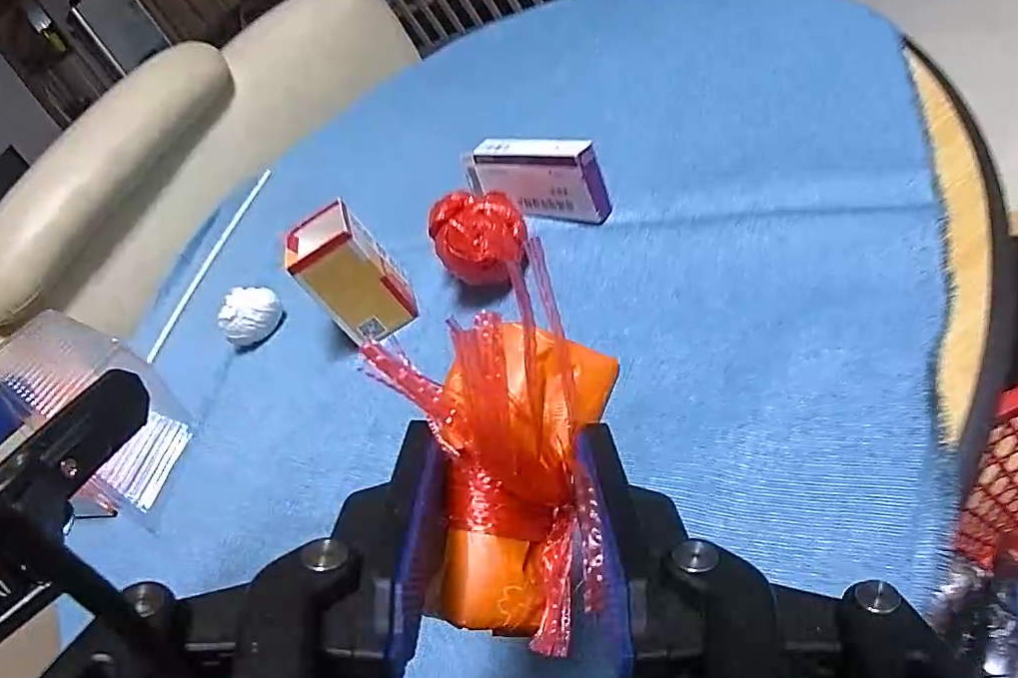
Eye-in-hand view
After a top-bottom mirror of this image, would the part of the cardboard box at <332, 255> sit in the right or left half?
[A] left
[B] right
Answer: A
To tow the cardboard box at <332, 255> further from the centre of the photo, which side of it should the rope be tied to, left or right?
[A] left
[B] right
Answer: A
